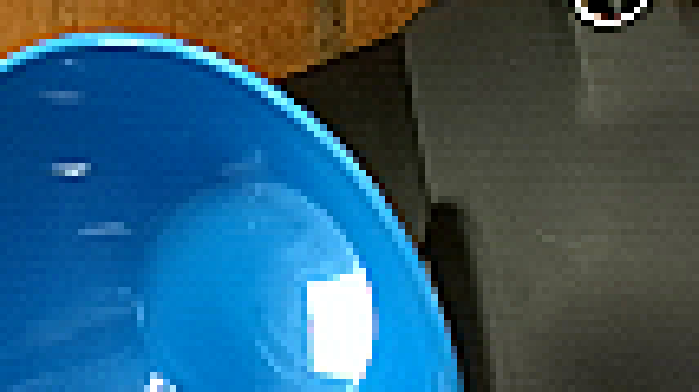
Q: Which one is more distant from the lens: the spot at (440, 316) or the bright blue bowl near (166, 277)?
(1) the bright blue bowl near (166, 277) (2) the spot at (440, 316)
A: 1
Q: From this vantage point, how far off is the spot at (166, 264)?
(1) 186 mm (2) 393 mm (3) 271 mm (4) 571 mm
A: 1
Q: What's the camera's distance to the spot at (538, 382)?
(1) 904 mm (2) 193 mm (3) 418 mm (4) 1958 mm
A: 3
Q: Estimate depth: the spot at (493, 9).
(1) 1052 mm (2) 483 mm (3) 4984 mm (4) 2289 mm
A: 2
